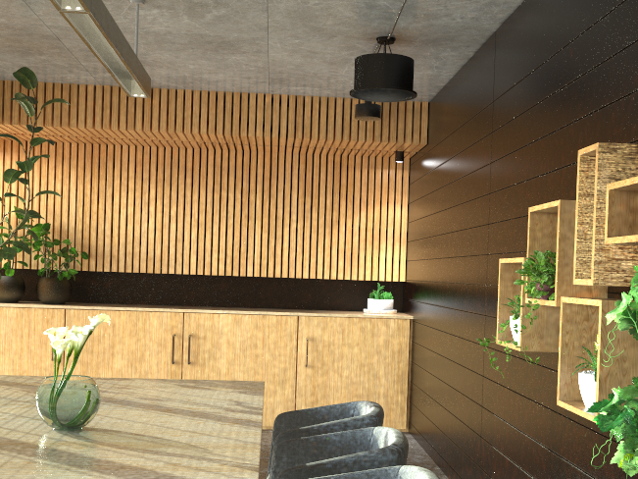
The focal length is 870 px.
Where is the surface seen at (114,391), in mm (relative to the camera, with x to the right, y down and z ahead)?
(-1270, 940, 5386)

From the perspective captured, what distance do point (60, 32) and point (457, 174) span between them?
339cm

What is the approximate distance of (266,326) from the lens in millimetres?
9327

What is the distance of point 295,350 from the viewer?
30.6 feet

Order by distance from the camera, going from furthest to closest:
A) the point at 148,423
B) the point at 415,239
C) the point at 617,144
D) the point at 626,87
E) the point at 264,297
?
the point at 264,297 → the point at 415,239 → the point at 148,423 → the point at 626,87 → the point at 617,144

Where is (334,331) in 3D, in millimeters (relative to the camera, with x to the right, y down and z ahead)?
(170, 992, 9368)

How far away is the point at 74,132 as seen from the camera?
9082 millimetres

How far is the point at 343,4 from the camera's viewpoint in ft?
19.3

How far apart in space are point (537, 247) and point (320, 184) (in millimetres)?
5736

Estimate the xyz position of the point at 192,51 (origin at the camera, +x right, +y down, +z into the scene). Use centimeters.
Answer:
(-104, -155, 731)

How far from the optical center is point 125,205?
9898mm

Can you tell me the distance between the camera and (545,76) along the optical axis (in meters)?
5.09

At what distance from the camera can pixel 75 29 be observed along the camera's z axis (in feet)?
14.7

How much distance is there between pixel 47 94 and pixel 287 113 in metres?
2.45

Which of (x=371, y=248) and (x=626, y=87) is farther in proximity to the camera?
(x=371, y=248)

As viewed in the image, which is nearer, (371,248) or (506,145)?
(506,145)

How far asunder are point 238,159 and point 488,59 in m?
4.13

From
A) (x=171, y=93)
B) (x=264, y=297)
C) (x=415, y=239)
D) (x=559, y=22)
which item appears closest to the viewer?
(x=559, y=22)

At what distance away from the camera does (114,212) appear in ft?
32.4

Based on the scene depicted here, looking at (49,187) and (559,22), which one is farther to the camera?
(49,187)

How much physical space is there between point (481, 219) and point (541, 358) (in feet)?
5.87

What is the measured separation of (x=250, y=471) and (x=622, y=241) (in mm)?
1662

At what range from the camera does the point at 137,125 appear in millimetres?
8807
